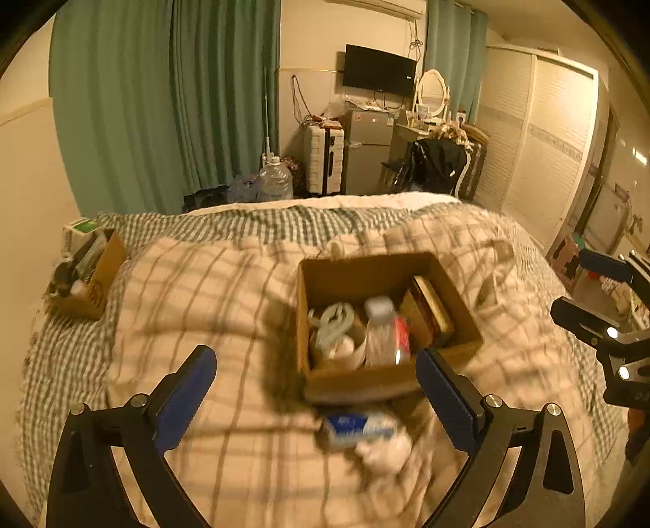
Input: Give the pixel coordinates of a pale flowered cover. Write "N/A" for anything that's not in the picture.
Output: N/A
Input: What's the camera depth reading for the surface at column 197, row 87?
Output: Approximately 1.48 m.
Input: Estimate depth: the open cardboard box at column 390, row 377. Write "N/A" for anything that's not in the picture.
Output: 0.24 m from the camera.
